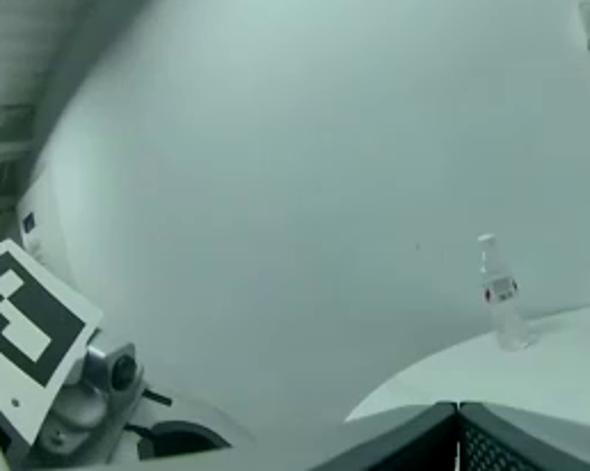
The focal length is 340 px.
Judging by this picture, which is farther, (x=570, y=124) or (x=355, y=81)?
(x=355, y=81)

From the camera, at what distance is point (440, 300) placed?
2.407 feet

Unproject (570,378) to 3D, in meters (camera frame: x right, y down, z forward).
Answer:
(0.377, 0.221, 0.369)

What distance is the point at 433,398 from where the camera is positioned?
0.510 meters

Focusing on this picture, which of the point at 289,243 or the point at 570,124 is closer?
the point at 570,124

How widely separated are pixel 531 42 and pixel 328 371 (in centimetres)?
99.4

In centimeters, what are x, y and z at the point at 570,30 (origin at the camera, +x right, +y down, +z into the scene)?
(47.0, -40.9, 45.1)

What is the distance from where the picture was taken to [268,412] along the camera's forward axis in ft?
4.126

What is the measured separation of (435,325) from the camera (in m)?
0.752

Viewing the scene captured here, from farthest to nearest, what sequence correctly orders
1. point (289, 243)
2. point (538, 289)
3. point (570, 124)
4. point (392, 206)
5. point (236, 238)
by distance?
1. point (236, 238)
2. point (289, 243)
3. point (392, 206)
4. point (538, 289)
5. point (570, 124)

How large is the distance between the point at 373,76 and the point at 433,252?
0.426m

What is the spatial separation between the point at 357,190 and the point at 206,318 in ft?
2.690

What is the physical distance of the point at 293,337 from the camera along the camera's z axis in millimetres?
1071

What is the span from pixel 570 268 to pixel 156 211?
142.1 centimetres

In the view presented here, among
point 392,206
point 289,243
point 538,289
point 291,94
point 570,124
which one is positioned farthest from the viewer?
point 289,243

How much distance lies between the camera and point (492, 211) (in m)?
0.619

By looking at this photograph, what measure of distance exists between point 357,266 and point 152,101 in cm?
104.8

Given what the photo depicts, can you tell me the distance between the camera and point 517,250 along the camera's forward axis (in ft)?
1.955

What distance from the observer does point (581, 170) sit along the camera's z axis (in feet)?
1.587

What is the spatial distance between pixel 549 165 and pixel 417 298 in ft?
1.402

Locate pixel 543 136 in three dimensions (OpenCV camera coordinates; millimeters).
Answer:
(449, -201, 525)

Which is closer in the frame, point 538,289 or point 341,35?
point 538,289

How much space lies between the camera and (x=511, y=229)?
59.9 centimetres
